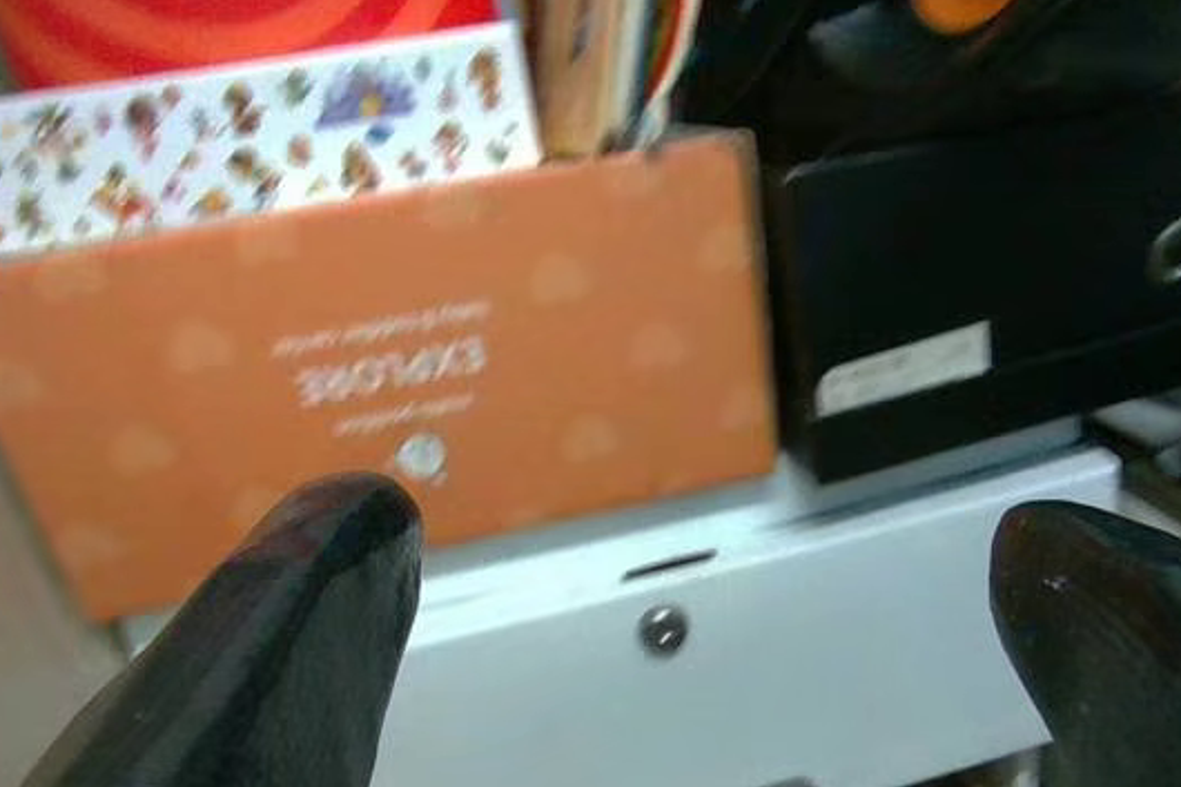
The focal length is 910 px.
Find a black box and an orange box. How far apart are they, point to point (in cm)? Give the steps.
Black box: pixel (1003, 282), depth ≈ 33.9 cm
Orange box: pixel (526, 344), depth ≈ 33.8 cm
Difference across the image ≈ 18.1 cm
Depth difference = 33.9 - 33.8 = 0.1 cm
Straight-line distance = √(difference across the image² + depth difference²) = √(18.1² + 0.1²) = 18.1 cm
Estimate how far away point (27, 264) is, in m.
0.302
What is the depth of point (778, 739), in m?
0.415
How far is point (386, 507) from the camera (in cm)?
9.1
